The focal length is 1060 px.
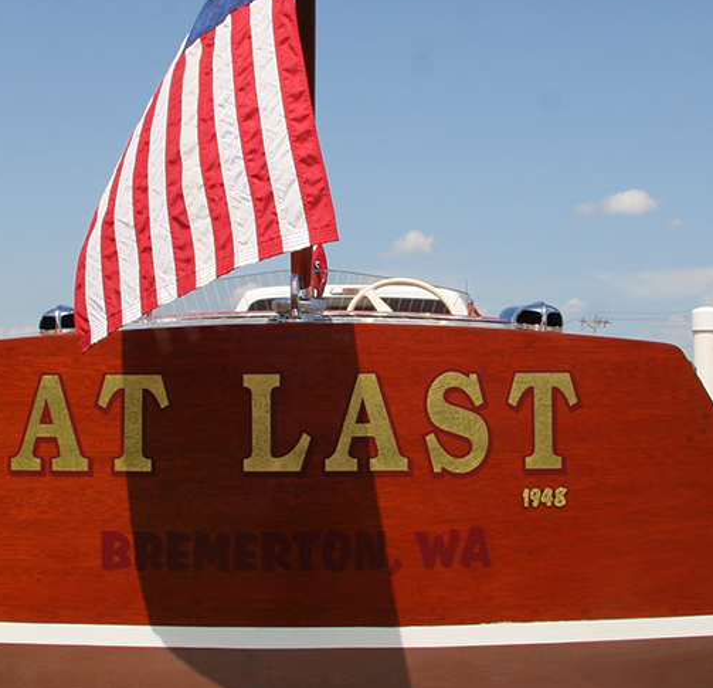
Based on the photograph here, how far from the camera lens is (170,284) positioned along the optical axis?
2804mm

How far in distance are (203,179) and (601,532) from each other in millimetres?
1415

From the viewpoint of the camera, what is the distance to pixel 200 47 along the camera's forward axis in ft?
10.3

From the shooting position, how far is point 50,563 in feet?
8.78

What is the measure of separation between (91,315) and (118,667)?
0.90 meters

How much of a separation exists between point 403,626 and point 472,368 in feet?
2.22

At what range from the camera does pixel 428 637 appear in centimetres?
270

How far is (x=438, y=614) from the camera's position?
8.87 feet

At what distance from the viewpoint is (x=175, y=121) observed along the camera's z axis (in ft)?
9.93

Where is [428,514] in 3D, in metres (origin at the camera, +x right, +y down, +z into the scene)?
(0.18, 0.43, 2.70)

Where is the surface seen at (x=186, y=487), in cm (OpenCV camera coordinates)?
(-43, 36, 266)

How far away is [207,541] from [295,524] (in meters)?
0.23

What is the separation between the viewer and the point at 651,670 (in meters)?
2.81

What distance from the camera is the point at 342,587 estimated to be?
2674mm

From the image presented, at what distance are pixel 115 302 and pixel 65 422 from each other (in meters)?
0.33

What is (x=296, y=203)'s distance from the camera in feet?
9.11

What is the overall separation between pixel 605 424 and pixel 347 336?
72cm

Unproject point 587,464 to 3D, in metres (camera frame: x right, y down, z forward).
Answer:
(0.60, 0.31, 2.78)
